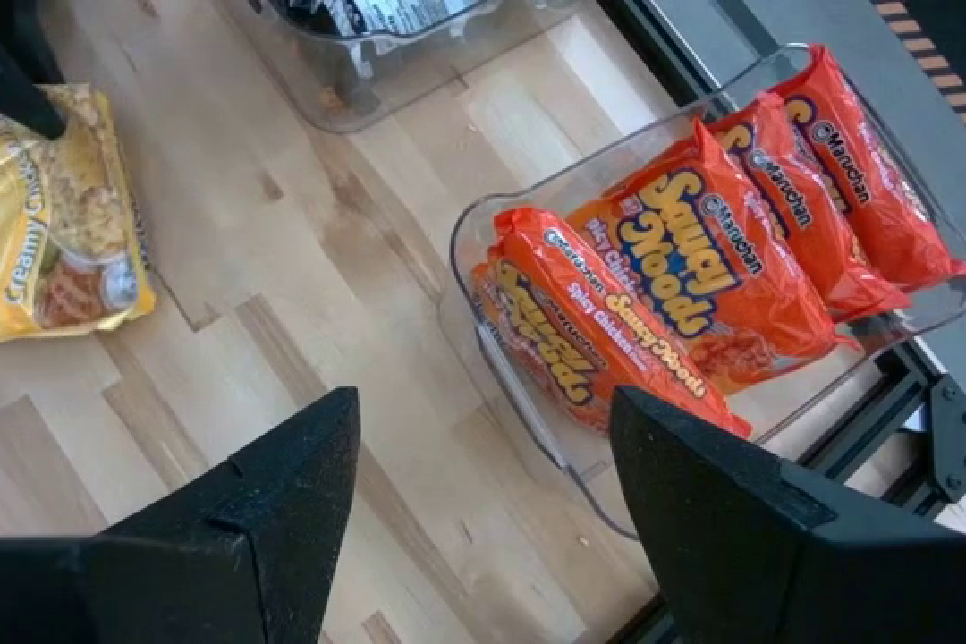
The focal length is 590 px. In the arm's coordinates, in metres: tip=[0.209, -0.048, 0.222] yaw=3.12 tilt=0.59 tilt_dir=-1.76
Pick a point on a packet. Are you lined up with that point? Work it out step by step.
Packet: pixel (20, 215)
Spot straight below the gripper: (413, 442)
Offset right in the picture ≈ -0.206 m
Offset up in the picture ≈ 0.112 m
Picture right, in the arm's axes = (cos(yaw), sin(yaw)) = (cos(3.12), sin(3.12)) = (-1.000, 0.022)
Picture up, in the arm's axes = (-sin(yaw), cos(yaw)) = (-0.022, -1.000)
Move = offset right * picture right + offset up * picture up = -0.206 * (-1.000, 0.022) + 0.112 * (-0.022, -1.000) = (0.204, -0.117) m
Target = tip + move = (0.209, -0.048) + (0.204, -0.117) = (0.413, -0.165) m
Length of the move = sqrt(0.204^2 + (-0.117)^2) = 0.235 m
Lined up (within 0.02 m)? 0.235 >= 0.02, so no
